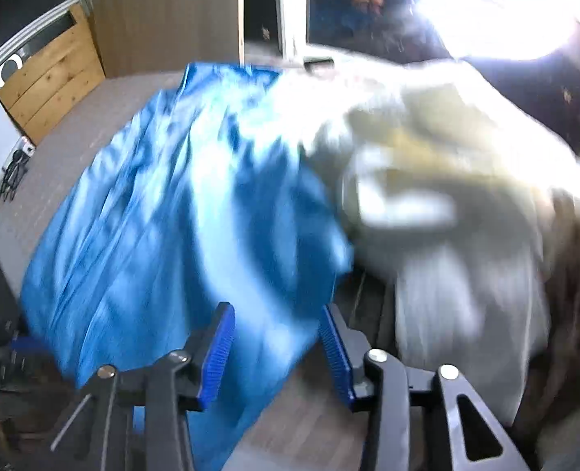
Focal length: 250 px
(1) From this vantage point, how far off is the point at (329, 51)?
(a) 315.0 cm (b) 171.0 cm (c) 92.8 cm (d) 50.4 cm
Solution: (d)
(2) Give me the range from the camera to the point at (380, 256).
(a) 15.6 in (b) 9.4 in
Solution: (b)
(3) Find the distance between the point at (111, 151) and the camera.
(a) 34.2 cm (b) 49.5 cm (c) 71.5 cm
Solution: (a)
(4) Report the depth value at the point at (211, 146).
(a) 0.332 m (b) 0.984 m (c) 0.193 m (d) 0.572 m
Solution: (a)
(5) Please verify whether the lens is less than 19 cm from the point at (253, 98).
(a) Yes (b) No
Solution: (b)
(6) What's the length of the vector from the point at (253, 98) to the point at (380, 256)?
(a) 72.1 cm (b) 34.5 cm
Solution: (b)
